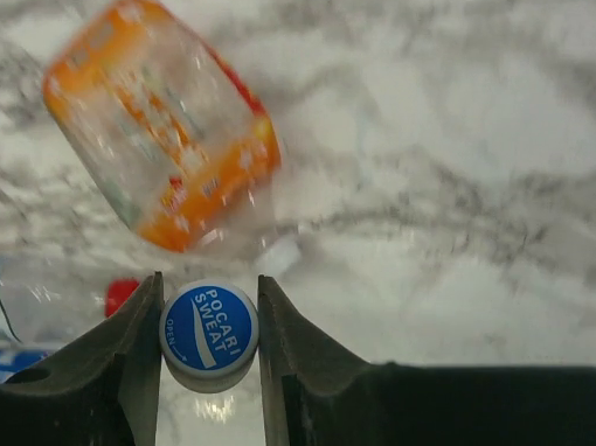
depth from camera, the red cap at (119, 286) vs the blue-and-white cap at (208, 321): farther
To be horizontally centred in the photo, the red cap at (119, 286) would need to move right.
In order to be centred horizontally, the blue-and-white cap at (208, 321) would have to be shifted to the right.
